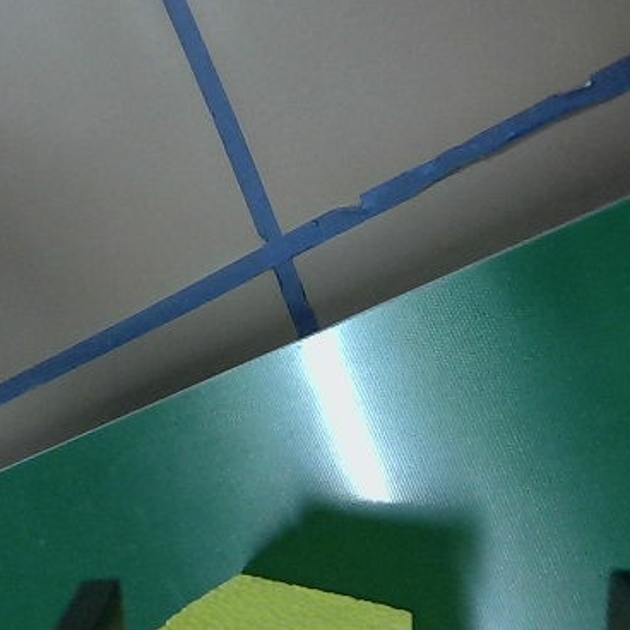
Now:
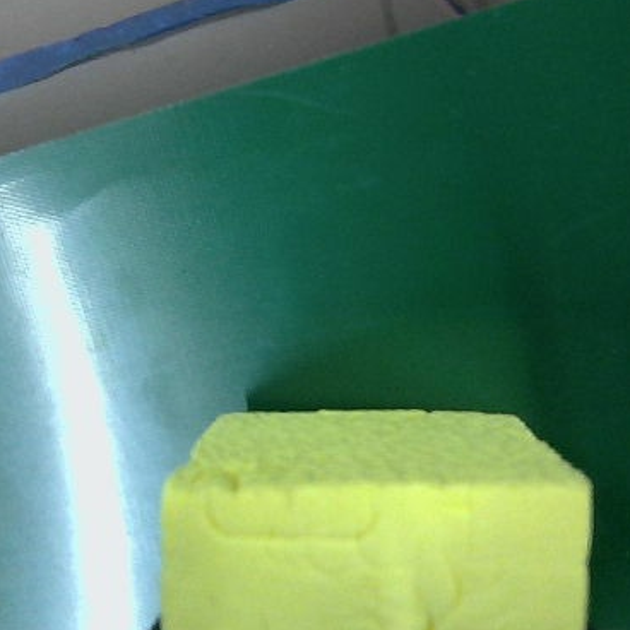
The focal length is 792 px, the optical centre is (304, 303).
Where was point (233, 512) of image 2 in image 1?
moved
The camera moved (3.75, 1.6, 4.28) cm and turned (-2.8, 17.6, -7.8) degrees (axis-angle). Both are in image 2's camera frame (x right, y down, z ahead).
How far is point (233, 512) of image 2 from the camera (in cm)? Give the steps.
Same point in image 1: it moved, so can't triangulate
Depth by eye ≈ 11.4 cm
